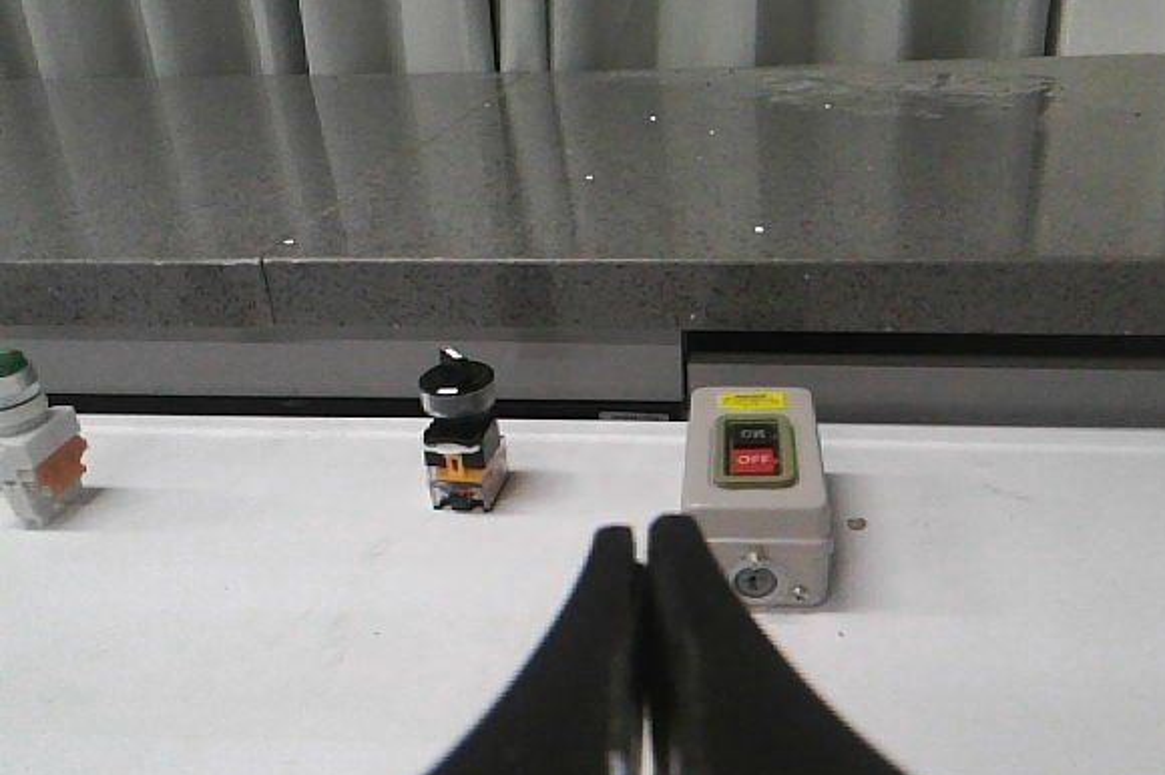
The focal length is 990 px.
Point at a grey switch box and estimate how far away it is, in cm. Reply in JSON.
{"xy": [758, 492], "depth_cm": 38.6}
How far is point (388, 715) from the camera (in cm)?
35.6
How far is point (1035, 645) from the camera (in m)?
0.37
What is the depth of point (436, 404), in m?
0.45
